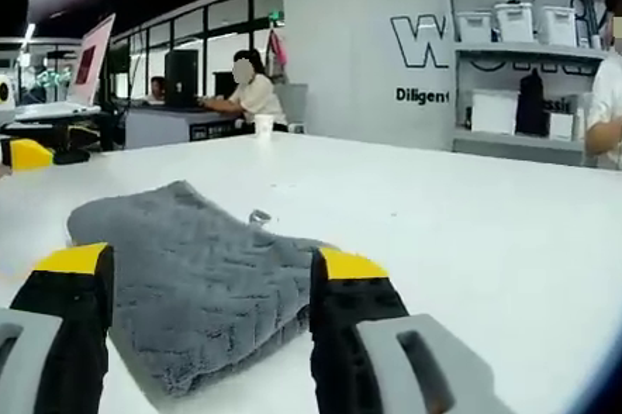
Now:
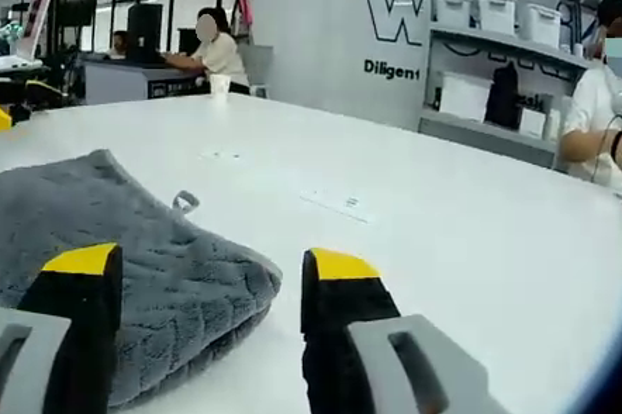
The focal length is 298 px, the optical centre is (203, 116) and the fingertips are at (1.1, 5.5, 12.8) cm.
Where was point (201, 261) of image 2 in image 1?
[284, 255]
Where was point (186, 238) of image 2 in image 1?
[267, 242]
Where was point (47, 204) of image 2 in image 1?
[139, 227]
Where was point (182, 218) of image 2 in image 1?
[260, 229]
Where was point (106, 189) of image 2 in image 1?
[189, 212]
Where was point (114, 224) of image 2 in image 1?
[204, 238]
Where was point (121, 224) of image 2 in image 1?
[210, 237]
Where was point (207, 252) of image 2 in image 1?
[290, 250]
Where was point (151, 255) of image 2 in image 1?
[240, 256]
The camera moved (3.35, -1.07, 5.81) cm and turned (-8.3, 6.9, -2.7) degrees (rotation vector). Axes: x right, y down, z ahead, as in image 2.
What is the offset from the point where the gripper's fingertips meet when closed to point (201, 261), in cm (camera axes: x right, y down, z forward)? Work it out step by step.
Match in image 1: (284, 255)
Lens distortion: too large to triangulate
Estimated depth ~ 16.8 cm
Right of the camera ~ -0.1 cm
Down from the camera ~ 8.9 cm
From the fingertips = (right, down, depth) - fingertips = (-0.1, 8.9, 16.8) - (1.1, 5.5, 12.8) = (-1.2, 3.4, 4.0) cm
Between the fingers? no
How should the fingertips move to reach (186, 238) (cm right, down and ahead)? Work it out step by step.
Match in image 1: (267, 242)
Lens distortion: too large to triangulate
Estimated depth ~ 19.9 cm
Right of the camera ~ -1.2 cm
Down from the camera ~ 8.7 cm
From the fingertips = (right, down, depth) - fingertips = (-1.2, 8.7, 19.9) - (1.1, 5.5, 12.8) = (-2.3, 3.2, 7.1) cm
Between the fingers? no
